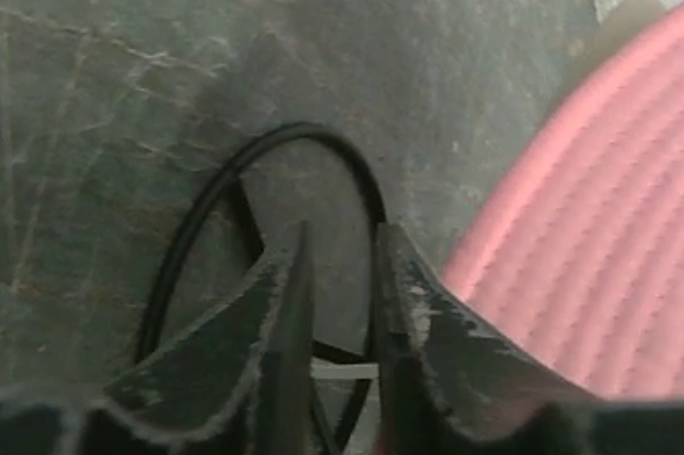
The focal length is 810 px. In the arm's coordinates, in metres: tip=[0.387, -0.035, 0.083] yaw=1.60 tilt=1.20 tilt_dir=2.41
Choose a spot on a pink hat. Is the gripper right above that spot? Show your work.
Pink hat: pixel (633, 246)
Going straight down, the gripper lands at: (59, 199)
Error right in the picture ~ 0.020 m
Error up in the picture ~ -0.001 m
Picture right, in the arm's axes = (cos(yaw), sin(yaw)) = (cos(1.60), sin(1.60)) = (-0.029, 1.000)
Picture up, in the arm's axes = (-sin(yaw), cos(yaw)) = (-1.000, -0.029)
Move = error right * picture right + error up * picture up = 0.020 * (-0.029, 1.000) + (-0.001) * (-1.000, -0.029) = (0.000, 0.020) m
New position = tip + move = (0.387, -0.035) + (0.000, 0.020) = (0.387, -0.015) m
Length of the move = sqrt(0.000**2 + 0.020**2) = 0.02000 m
Lined up (within 0.02 m)? 0.02000 >= 0.02, so no
